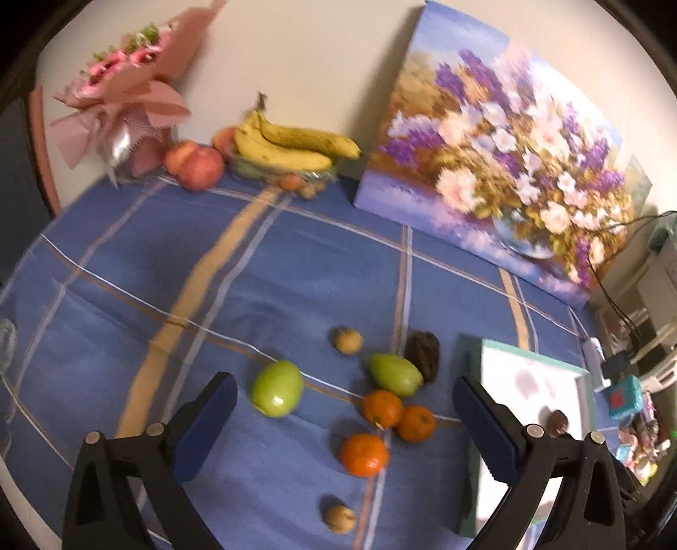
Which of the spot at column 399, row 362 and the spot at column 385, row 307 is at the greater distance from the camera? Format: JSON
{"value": "spot at column 385, row 307"}
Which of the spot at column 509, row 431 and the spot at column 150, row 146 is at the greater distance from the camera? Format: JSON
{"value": "spot at column 150, row 146"}
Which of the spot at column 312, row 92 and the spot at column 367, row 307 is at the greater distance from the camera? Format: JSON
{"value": "spot at column 312, row 92"}
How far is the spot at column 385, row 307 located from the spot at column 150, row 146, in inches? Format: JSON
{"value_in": 18.0}
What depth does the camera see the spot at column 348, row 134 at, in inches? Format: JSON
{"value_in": 15.7}
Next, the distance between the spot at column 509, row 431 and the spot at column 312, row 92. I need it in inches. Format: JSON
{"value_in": 19.5}
